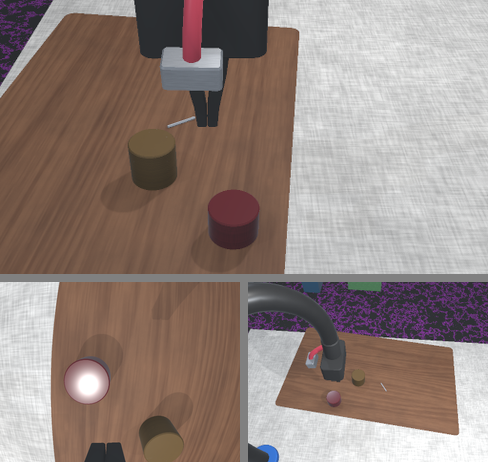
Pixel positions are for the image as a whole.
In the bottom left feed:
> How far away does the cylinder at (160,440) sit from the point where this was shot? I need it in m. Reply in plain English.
It's roughly 0.180 m from the lens.
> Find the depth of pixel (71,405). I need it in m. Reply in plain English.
Pixel (71,405) sits about 0.221 m away.
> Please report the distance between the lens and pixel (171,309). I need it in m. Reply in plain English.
Depth: 0.201 m.
